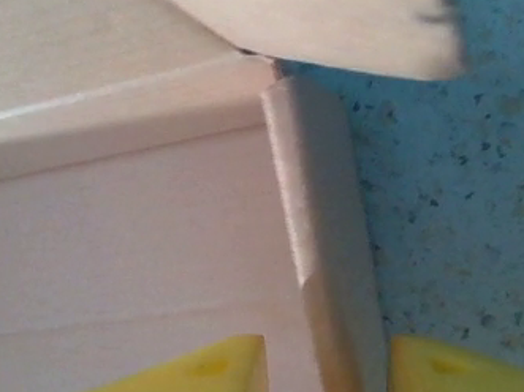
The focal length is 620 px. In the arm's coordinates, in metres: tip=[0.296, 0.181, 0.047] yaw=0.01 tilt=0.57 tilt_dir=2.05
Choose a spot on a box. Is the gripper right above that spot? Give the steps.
Box: pixel (70, 190)
Going straight down, the gripper lands at: (333, 360)
Gap right in the image: about -0.071 m
Gap up in the image: about 0.026 m
Image right, in the arm's axes = (cos(yaw), sin(yaw)) = (cos(0.01), sin(0.01)) = (1.000, 0.010)
Image up, in the arm's axes = (-sin(yaw), cos(yaw)) = (-0.010, 1.000)
Move = gap right * image right + gap up * image up = -0.071 * (1.000, 0.010) + 0.026 * (-0.010, 1.000) = (-0.071, 0.025) m
Target = tip + move = (0.296, 0.181) + (-0.071, 0.025) = (0.225, 0.206) m
Distance to move = sqrt((-0.071)^2 + 0.025^2) = 0.075 m
Lined up (within 0.02 m)? 0.075 >= 0.02, so no
